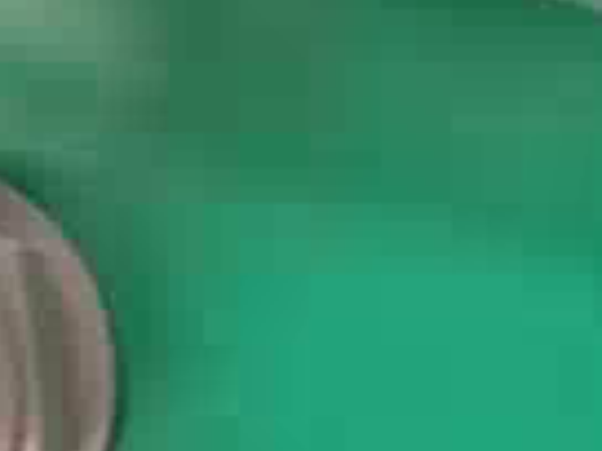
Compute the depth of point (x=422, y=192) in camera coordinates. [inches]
It's 9.1 inches away.
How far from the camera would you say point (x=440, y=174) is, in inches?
Roughly 9.1 inches from the viewpoint.
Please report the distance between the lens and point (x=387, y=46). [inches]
Estimated at 9.1 inches.
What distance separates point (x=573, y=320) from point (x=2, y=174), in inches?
They're about 5.5 inches apart.
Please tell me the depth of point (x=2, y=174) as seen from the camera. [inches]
Depth: 8.6 inches.
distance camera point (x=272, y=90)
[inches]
It's 9.0 inches away.
